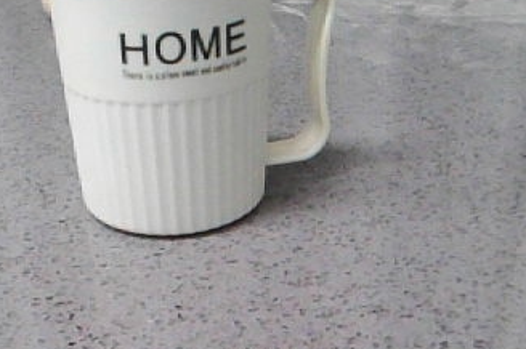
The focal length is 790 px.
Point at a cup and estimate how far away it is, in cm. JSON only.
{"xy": [172, 82], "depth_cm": 26.7}
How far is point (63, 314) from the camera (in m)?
0.26
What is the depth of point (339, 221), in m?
0.31
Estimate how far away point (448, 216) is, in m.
0.31
